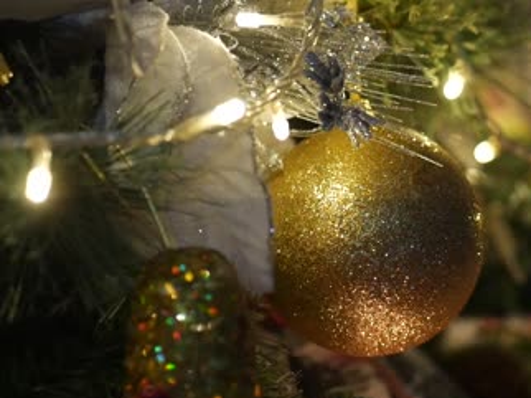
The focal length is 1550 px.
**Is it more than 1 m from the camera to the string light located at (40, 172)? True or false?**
False

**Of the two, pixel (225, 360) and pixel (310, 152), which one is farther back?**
I'd go with pixel (310, 152).

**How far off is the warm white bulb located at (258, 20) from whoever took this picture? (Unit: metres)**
Estimated at 0.607 m.

